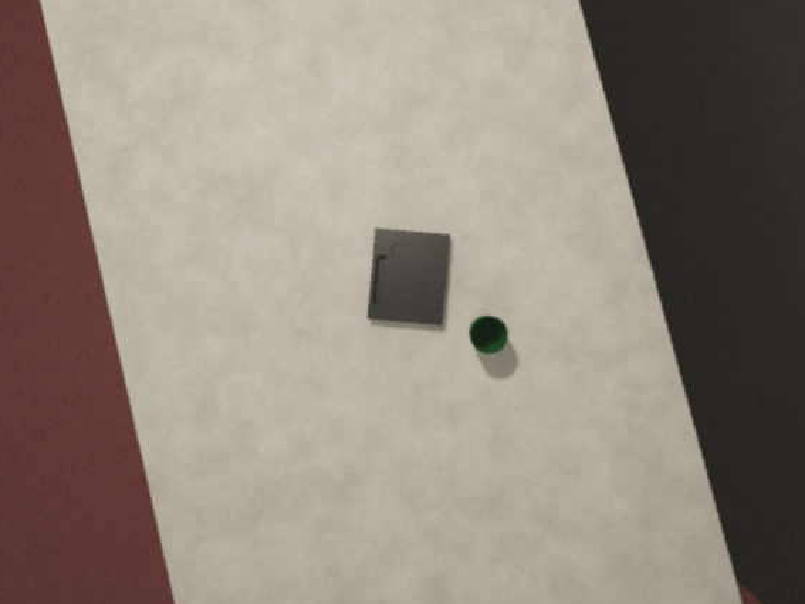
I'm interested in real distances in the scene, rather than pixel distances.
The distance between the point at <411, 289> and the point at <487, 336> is 147 mm.
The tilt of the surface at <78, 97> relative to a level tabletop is 0°.
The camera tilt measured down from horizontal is 85°.
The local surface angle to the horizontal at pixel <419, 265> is 0°.
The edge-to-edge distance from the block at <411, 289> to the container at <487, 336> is 43 mm.
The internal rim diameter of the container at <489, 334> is 54 mm.
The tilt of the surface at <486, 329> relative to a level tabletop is 1°.
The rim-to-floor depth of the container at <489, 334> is 88 mm.
